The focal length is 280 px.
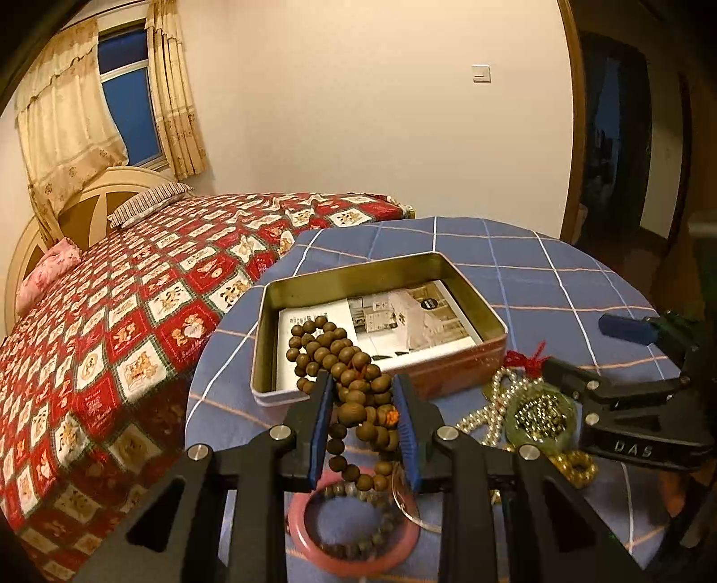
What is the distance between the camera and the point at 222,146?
6.164 ft

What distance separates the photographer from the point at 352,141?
57.76 inches

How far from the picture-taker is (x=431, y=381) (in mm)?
196

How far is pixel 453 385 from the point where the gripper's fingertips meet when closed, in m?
0.108

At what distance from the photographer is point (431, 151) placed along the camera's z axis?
125.1cm

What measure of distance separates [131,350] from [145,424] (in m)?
0.112

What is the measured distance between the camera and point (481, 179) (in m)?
1.193

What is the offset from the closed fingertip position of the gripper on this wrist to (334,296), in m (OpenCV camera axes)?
(-0.031, -0.049, 0.189)

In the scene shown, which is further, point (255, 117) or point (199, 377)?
point (255, 117)

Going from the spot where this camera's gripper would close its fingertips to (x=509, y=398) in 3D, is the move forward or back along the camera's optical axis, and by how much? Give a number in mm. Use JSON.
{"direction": "forward", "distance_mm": 55}

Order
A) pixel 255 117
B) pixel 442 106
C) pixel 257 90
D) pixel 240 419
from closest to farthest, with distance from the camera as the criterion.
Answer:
pixel 240 419 < pixel 442 106 < pixel 257 90 < pixel 255 117

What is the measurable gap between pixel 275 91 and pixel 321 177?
2.658 feet

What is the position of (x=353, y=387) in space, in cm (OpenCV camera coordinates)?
(-0.3, 3.2, 11.1)

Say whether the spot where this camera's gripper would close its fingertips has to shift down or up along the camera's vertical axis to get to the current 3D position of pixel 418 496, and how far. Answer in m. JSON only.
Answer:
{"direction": "down", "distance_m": 0.087}

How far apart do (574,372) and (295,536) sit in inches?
7.40

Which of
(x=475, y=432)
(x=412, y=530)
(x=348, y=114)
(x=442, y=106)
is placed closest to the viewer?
(x=412, y=530)

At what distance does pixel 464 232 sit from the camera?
434 mm

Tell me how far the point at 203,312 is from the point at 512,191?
1379mm

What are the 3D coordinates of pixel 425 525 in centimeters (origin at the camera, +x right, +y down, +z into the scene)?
(4.0, 13.4, 12.9)

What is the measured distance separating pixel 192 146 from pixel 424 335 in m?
2.327

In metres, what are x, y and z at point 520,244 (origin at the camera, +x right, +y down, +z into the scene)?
(0.257, -0.105, 0.385)

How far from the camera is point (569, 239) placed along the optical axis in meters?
1.069

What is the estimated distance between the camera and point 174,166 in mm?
1559

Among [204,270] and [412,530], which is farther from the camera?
[204,270]

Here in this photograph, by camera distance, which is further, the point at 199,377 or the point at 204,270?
the point at 204,270

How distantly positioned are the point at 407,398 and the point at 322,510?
114mm

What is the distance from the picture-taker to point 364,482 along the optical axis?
11.2 centimetres
